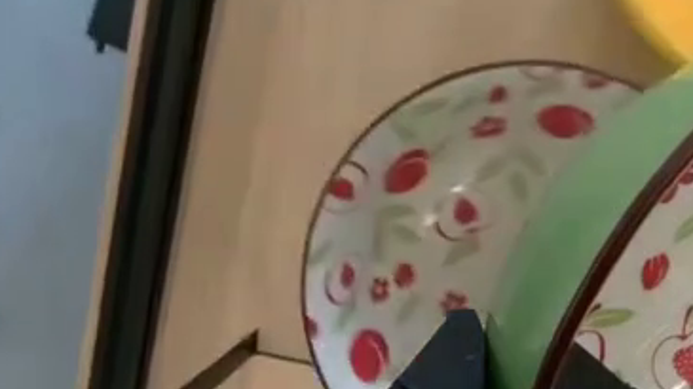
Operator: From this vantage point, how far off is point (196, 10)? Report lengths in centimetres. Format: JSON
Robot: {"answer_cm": 29}
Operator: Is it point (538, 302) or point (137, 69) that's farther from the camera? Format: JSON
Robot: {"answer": "point (137, 69)"}
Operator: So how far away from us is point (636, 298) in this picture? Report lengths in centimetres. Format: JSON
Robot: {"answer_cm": 12}
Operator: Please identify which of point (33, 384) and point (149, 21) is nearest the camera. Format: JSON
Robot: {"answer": "point (149, 21)"}
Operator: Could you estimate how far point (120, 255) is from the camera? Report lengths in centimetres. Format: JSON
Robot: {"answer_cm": 31}
